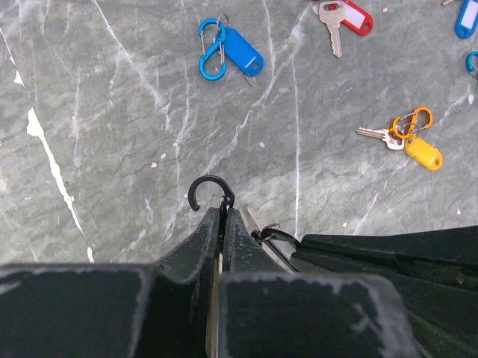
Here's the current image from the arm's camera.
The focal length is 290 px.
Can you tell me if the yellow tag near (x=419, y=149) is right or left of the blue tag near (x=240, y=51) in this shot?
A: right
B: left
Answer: A
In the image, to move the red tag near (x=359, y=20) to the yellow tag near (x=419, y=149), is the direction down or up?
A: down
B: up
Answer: A
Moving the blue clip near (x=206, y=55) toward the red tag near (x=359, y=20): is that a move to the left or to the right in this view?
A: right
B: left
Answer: A
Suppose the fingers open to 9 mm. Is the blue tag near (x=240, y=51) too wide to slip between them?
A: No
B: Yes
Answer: B
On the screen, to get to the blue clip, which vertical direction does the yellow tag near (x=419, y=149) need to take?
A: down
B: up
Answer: B
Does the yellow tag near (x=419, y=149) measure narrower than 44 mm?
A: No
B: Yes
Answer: B
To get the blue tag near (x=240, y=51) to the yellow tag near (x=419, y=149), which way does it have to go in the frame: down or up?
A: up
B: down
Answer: B
